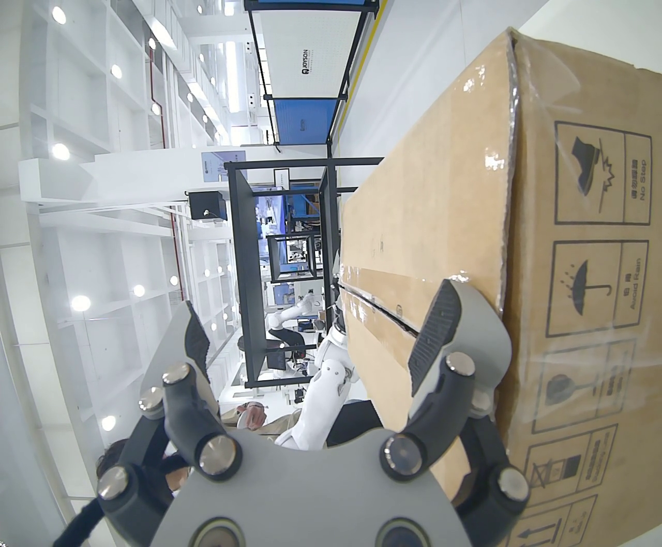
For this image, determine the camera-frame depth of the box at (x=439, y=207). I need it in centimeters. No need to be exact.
12 cm from the camera.
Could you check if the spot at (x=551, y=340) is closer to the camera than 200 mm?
Yes
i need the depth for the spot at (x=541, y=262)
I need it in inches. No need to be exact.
About 3 in.
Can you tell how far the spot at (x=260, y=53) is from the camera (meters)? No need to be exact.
2.58 m or so.
